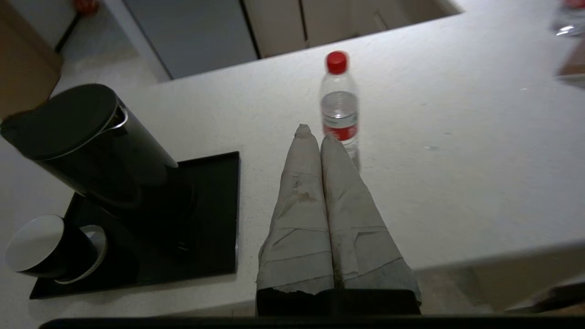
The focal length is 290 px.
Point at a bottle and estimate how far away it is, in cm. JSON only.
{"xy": [339, 100], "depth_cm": 43.3}
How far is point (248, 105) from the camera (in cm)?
67.1
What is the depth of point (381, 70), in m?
0.662
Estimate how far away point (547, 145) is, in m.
0.490
